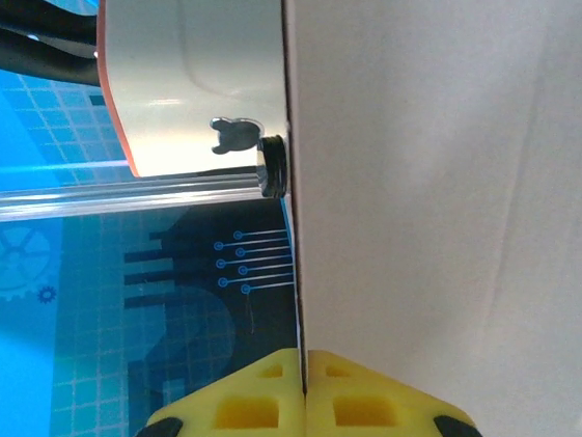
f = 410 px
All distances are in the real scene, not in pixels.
The direct distance between the spot at pixel (274, 342) and the spot at pixel (347, 384) works out to 66 cm.
Comparing how far the spot at pixel (38, 47) and the spot at pixel (57, 308) are from the camera, the farther is the spot at pixel (57, 308).
In camera coordinates, the spot at pixel (347, 384) has a depth of 7 cm.
Measured from the camera, the spot at pixel (250, 74) is 27 cm away.
